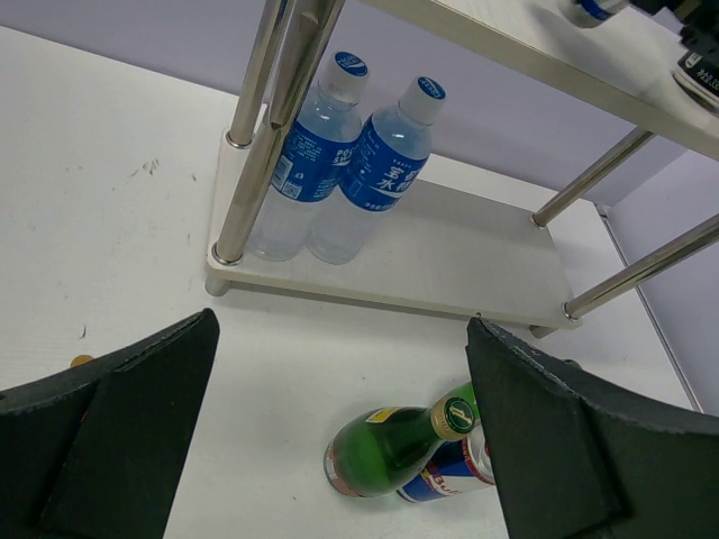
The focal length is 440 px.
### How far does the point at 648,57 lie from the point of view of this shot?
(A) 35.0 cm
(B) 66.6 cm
A

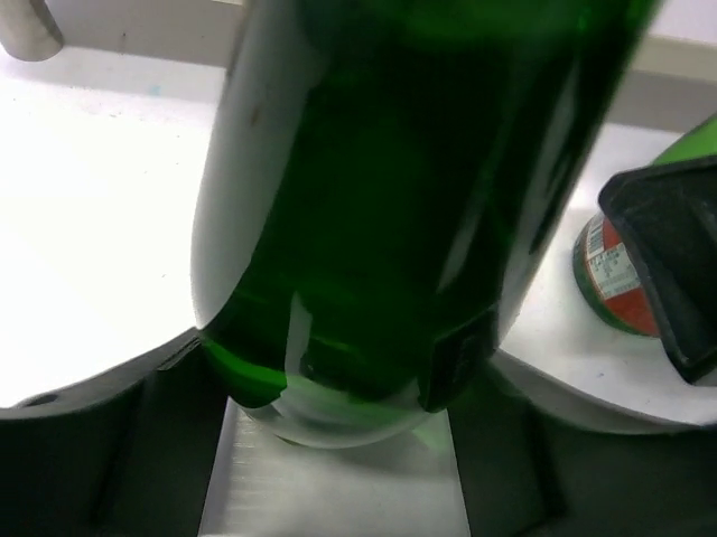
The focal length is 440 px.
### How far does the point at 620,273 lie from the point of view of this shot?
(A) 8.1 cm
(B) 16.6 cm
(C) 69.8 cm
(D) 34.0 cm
B

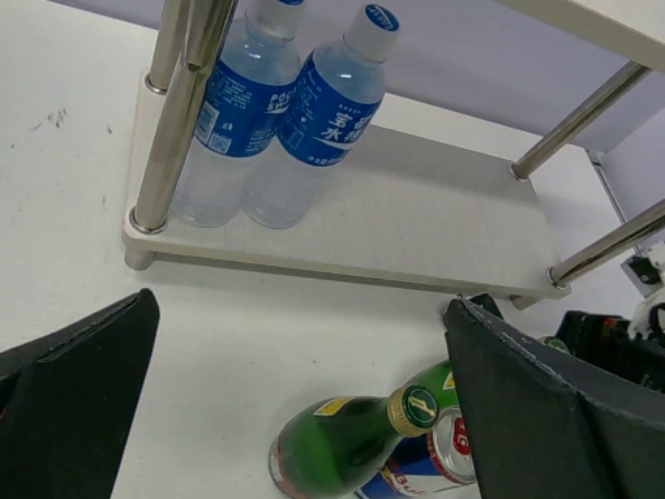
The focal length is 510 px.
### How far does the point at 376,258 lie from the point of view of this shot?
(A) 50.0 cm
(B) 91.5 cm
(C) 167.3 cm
A

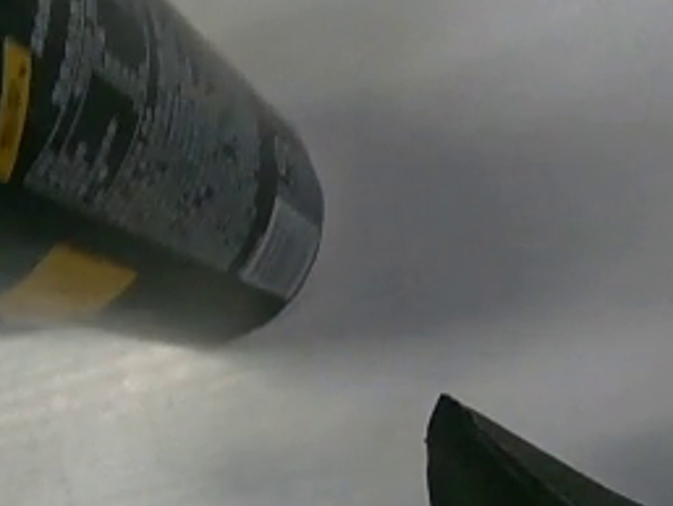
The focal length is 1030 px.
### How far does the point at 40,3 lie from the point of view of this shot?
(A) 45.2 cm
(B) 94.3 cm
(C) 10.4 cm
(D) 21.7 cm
C

